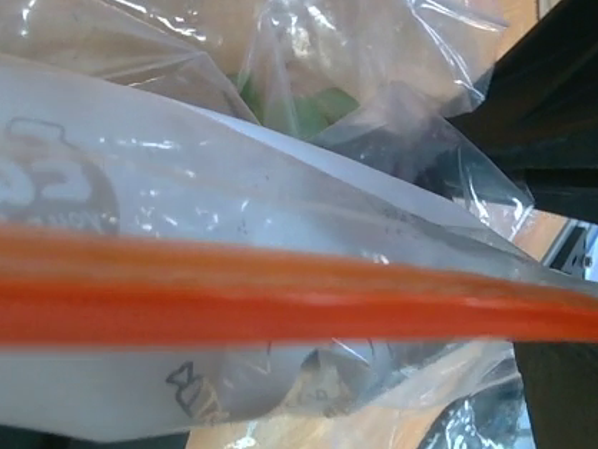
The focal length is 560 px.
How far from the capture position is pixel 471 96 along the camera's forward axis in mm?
154

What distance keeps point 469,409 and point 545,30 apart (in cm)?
25.7

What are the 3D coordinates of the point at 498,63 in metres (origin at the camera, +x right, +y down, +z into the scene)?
(0.058, -0.047, 0.156)

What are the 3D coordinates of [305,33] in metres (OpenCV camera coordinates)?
(0.002, -0.058, 0.172)

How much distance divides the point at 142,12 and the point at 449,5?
159mm

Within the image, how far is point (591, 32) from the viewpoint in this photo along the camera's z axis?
5.73 inches

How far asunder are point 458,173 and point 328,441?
128mm

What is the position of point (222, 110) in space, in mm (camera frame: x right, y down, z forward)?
(-20, -30, 151)

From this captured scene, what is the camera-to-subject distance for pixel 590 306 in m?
0.088

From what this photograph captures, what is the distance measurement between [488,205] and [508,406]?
0.301 metres

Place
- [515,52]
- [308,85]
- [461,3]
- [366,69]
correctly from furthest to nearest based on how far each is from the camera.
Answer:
[461,3]
[366,69]
[308,85]
[515,52]

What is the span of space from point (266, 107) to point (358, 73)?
0.044 metres

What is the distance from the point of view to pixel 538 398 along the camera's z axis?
119 millimetres

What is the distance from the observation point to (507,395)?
383 millimetres

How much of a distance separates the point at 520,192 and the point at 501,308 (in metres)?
0.063

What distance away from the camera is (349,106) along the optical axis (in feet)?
0.602

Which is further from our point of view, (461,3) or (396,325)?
(461,3)

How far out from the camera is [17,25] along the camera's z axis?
0.368 ft

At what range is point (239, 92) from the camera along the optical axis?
156 mm

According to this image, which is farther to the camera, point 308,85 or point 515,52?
point 308,85

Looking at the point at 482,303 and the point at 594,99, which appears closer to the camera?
the point at 482,303

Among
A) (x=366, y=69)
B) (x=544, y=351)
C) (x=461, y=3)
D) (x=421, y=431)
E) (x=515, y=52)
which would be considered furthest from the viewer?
(x=421, y=431)

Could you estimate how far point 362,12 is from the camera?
192mm
